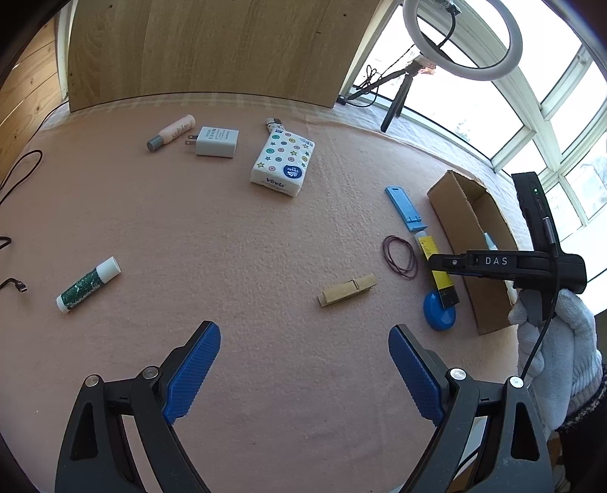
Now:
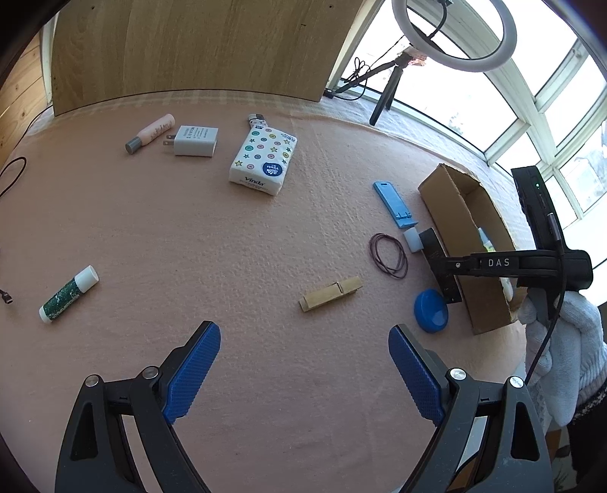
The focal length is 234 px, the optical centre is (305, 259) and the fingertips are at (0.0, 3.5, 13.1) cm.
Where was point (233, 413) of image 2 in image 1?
[251, 402]
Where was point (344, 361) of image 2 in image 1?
[359, 354]
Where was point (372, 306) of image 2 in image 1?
[385, 304]
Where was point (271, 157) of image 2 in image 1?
[291, 161]
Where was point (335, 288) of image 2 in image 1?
[351, 285]
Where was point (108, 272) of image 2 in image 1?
[130, 264]
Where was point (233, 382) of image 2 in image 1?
[254, 372]
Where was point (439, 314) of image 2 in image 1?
[447, 313]
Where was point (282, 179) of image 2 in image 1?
[301, 181]
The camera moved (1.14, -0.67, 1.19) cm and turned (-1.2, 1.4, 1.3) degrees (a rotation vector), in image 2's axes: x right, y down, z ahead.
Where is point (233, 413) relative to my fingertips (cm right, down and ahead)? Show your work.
Match in image 1: (251, 402)
Lens distortion: too large to triangulate
Estimated depth ≈ 13.5 cm
Right of the camera ≈ -5.1 cm
Down from the camera ≈ 11.1 cm
Offset = (right, down, depth) - fingertips = (-5.1, 11.1, 13.5) - (0.0, 3.5, 13.1) = (-5.1, 7.6, 0.4) cm
Would the fingertips close on that exact spot? no
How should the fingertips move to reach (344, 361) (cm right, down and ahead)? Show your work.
Match in image 1: (359, 354)
Lens distortion: small
Without the rotation = (359, 354) rotated by (1.2, -1.4, -1.3) degrees = (355, 347)
Shift in y = 347 - 361 = -14 px
Pixels from centre = 347 - 259 = 88 px
Depth = (focal length * move down - pixels from centre * move ahead) / shift = (234 * (-0.67) - 88 * 1.19) / (-14) = (-156.78 - 104.72) / (-14) = -261.5 / (-14) = 18.7 cm
Right of the camera ≈ 3.4 cm
Down from the camera ≈ 8.9 cm
Offset = (right, down, depth) - fingertips = (3.4, 8.9, 18.7) - (0.0, 3.5, 13.1) = (3.4, 5.4, 5.6) cm
Would the fingertips close on that exact spot? no
